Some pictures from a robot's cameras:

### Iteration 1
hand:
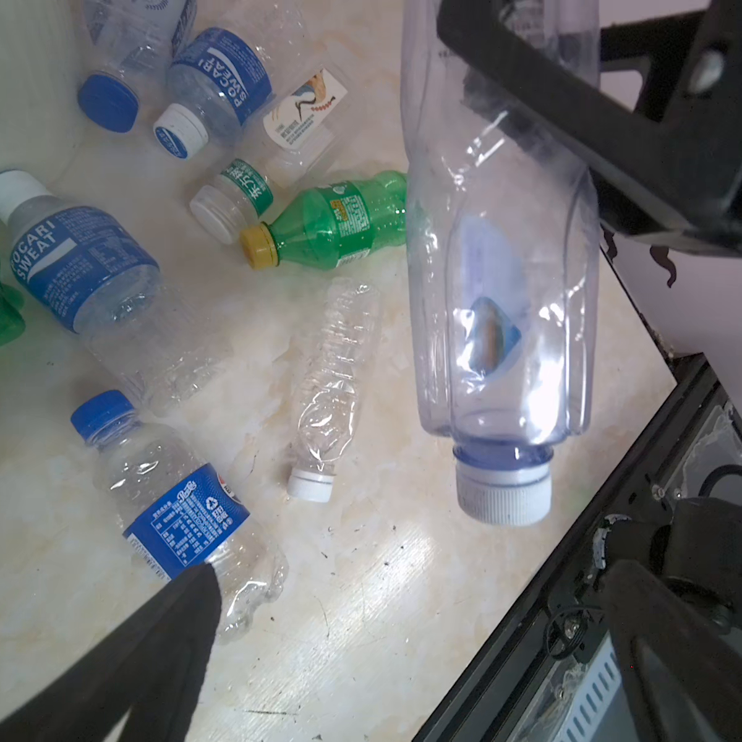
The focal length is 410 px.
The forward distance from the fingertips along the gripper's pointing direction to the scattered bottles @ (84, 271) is 0.172 meters.

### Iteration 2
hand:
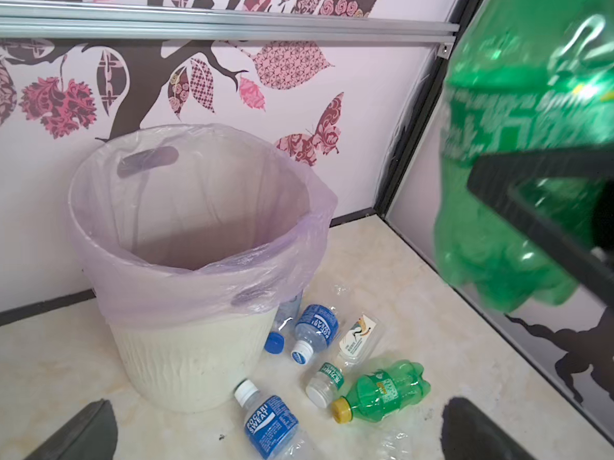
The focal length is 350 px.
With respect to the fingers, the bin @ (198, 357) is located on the left.
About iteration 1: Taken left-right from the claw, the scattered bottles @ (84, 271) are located 0.183 meters to the left.
